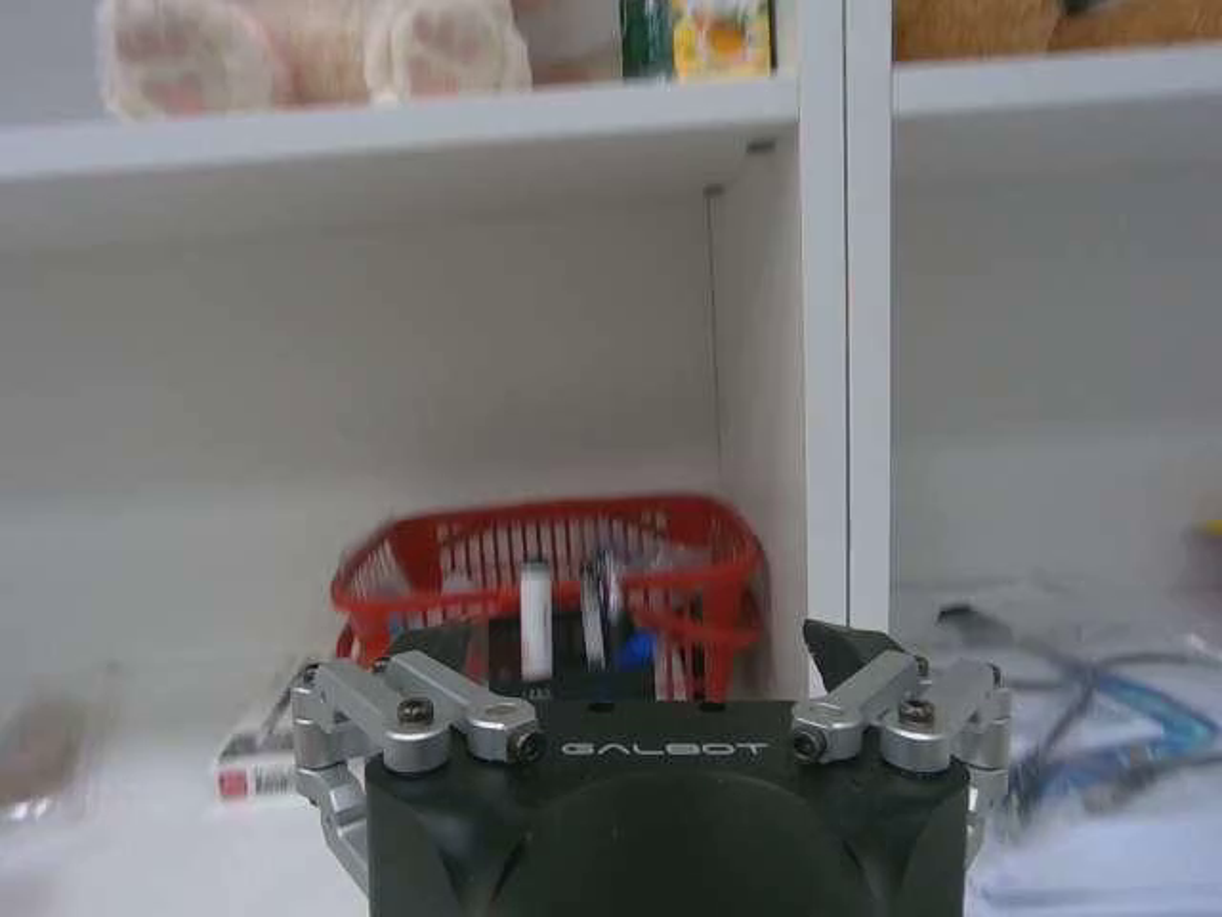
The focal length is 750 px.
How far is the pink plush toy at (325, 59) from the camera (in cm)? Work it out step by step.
Physical size ≈ 17.4 cm
Edge pixels: (102, 59), (527, 59)
Size in the image = 527 − 102 = 425 px
Distance from the camera = focal length × physical size ÷ size in the image = 750 × 17.4 ÷ 425 = 30.7 cm
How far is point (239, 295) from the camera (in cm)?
54.1
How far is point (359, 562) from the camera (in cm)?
48.2
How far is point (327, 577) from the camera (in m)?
0.587
